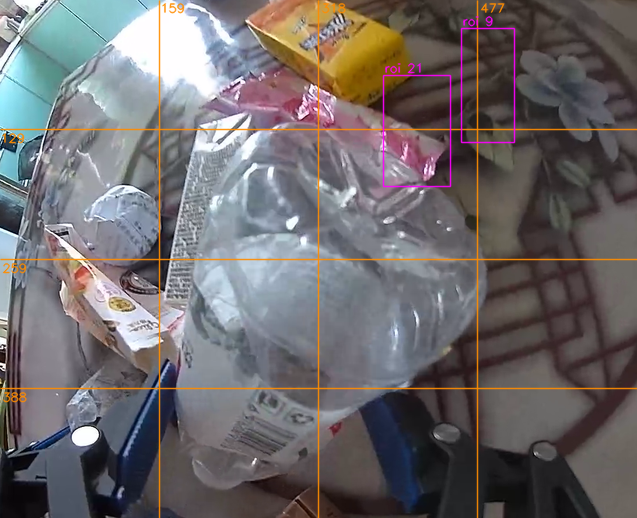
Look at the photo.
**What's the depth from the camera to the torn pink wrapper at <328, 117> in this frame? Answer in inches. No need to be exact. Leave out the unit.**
8

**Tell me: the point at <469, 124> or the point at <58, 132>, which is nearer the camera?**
point at <469, 124>

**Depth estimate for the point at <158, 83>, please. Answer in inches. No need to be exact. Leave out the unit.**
13

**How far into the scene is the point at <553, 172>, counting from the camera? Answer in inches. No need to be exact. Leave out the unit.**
7

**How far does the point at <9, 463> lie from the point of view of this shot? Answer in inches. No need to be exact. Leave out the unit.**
2

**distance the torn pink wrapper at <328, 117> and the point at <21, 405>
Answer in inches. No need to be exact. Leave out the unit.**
16

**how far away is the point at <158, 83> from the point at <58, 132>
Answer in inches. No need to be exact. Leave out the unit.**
9

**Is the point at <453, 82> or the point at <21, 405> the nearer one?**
point at <453, 82>

